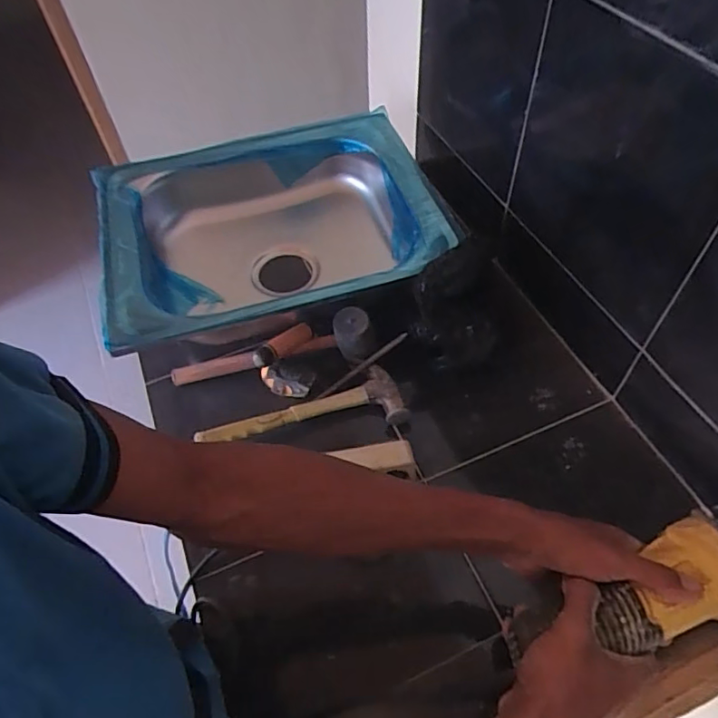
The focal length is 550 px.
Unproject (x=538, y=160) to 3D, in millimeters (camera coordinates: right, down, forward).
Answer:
(245, -270, 741)

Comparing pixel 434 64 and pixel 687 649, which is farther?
pixel 434 64

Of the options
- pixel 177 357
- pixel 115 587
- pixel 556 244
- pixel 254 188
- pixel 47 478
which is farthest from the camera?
pixel 254 188

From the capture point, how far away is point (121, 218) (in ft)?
2.959

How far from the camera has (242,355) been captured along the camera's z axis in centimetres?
78.0

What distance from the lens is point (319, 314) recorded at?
2.705 feet

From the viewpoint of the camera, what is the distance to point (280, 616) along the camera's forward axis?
613 mm

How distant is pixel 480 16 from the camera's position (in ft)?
2.690

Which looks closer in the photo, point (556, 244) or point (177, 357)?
point (556, 244)

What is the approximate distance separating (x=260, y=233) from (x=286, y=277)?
0.310 ft

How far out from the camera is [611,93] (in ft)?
2.075

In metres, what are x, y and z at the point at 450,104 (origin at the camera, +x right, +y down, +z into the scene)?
(0.182, -0.509, 1.092)

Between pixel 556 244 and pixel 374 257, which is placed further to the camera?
pixel 374 257

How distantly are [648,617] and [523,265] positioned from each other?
68.8 centimetres

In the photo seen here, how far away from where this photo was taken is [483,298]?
74.6cm

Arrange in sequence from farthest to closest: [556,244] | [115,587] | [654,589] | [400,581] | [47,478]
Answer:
[556,244], [400,581], [654,589], [115,587], [47,478]

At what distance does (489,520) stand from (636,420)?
38.6cm

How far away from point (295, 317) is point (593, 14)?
0.510 m

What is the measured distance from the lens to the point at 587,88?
0.652 metres

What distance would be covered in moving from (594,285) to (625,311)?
5.8 cm

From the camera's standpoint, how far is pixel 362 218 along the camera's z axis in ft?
3.337

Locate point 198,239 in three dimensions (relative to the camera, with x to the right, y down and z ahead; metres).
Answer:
(-0.293, -0.217, 0.995)

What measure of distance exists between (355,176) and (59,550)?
0.850 metres
